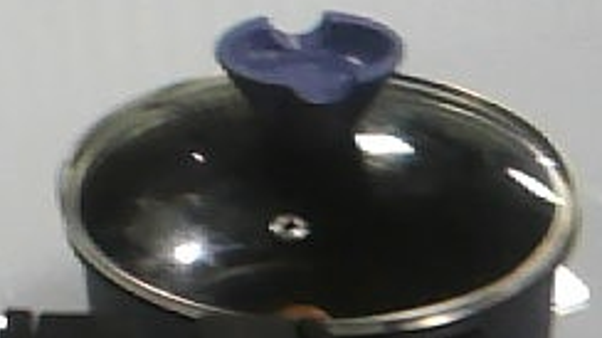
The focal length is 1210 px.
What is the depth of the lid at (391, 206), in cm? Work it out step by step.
Physical size ≈ 17.0 cm
Opposite edges: (62, 174), (573, 225)
Size in the image = √((573 - 62)² + (225 - 174)²) = 514 px
Distance from the camera = focal length · physical size / size in the image = 1210 · 17.0 / 514 = 40.0 cm
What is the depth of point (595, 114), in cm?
62.7
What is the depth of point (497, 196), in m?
0.389
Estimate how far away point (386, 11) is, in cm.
77.1
